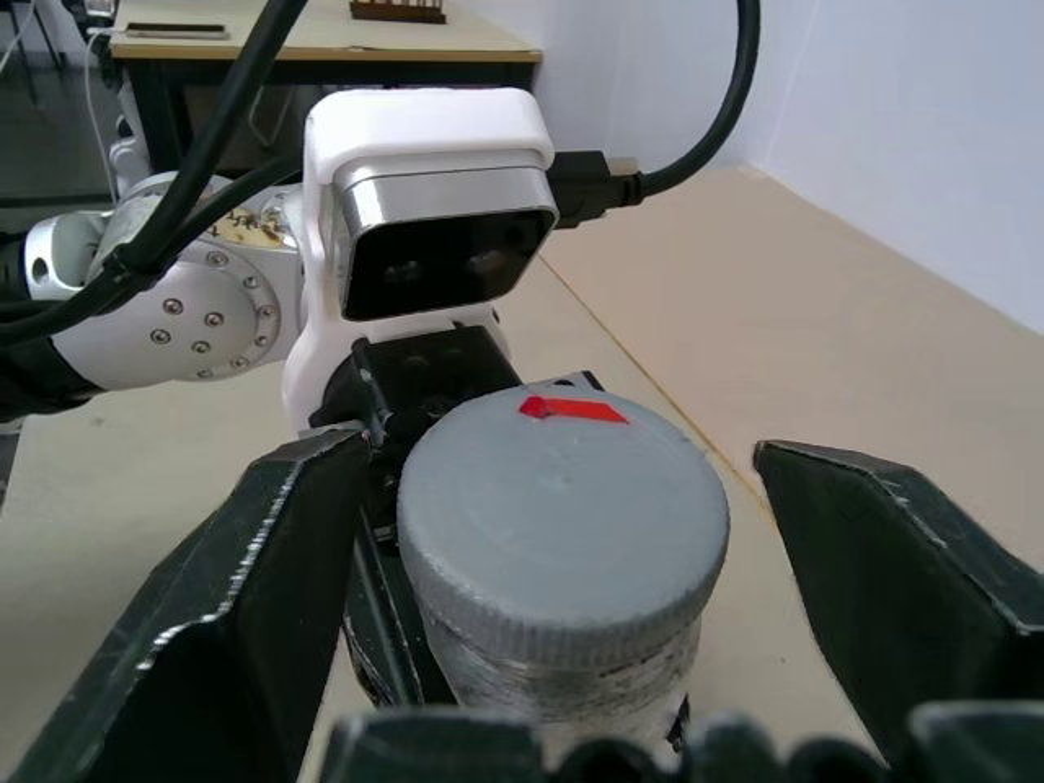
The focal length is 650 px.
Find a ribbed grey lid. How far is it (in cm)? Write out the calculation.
Position in the image: (563, 522)
Opposite edges: (398, 526), (728, 526)
Apparent size = 728 - 398 = 330 px
Physical size ~ 4.5 cm
Depth = focal length * physical size / apparent size = 650 * 4.5 / 330 = 8.9 cm
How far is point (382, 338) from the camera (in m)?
0.154
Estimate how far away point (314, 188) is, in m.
0.123
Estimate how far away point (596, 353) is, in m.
0.469
